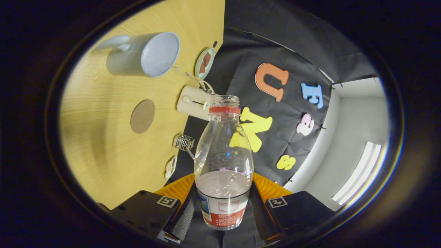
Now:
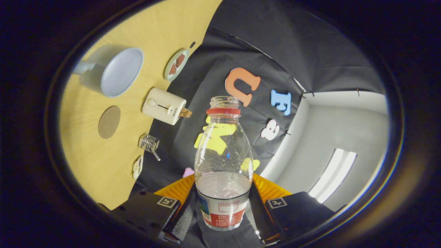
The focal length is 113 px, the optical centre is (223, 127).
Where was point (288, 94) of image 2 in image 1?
[318, 86]
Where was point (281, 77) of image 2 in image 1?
[308, 69]
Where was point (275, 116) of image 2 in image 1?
[309, 110]
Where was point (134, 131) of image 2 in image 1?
[169, 130]
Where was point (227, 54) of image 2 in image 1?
[251, 50]
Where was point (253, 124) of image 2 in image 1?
[287, 119]
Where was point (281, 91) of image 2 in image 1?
[310, 83]
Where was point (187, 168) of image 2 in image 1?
hidden
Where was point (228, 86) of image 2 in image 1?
[258, 82]
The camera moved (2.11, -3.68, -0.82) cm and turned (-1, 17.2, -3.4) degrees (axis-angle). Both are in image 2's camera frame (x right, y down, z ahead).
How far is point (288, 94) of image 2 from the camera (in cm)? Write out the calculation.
Same point in image 1: (318, 86)
Lens distortion: too large to triangulate
Depth by eye ≈ 108.8 cm
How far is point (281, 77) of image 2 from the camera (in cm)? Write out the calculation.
Same point in image 1: (308, 69)
Lens distortion: too large to triangulate
Depth by eye ≈ 94.2 cm
